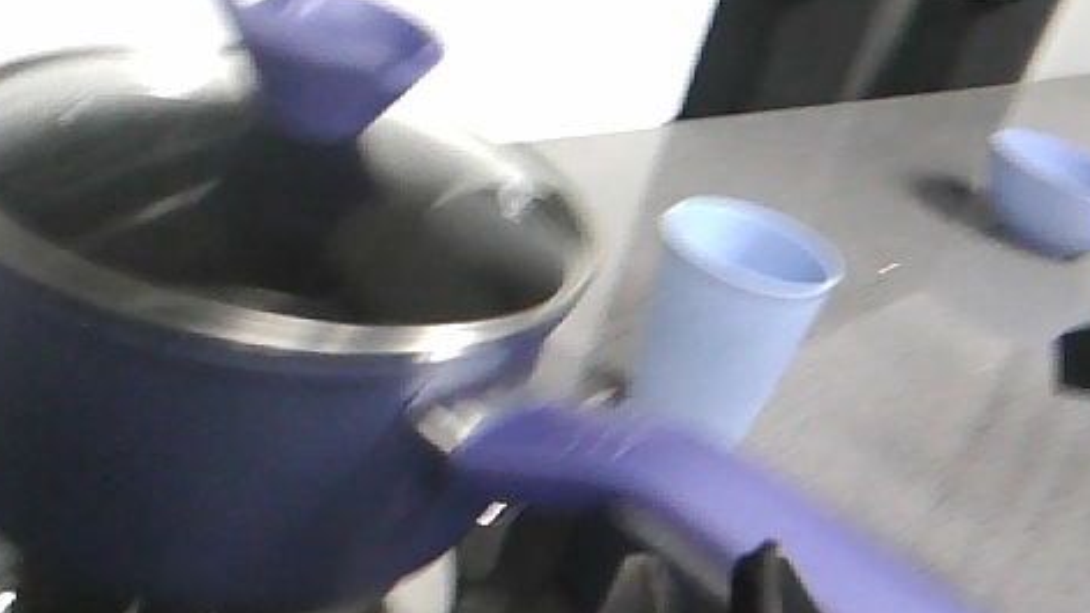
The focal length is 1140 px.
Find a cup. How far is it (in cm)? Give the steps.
Pixel: (695, 355)
Opposite edges: (654, 287), (796, 348)
Size in pixels = √((796 − 654)² + (348 − 287)²) = 155 px
True size ≈ 6.7 cm
Distance = focal length × true size ÷ size in pixels = 1140 × 6.7 ÷ 155 = 49.3 cm
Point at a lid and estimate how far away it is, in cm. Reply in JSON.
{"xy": [135, 181], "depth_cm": 29.2}
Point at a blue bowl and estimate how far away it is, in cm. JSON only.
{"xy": [1061, 197], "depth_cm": 87.3}
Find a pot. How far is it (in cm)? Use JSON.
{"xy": [237, 436], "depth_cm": 25.4}
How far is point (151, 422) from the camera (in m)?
0.250
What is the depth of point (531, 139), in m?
0.779
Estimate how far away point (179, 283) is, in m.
0.267
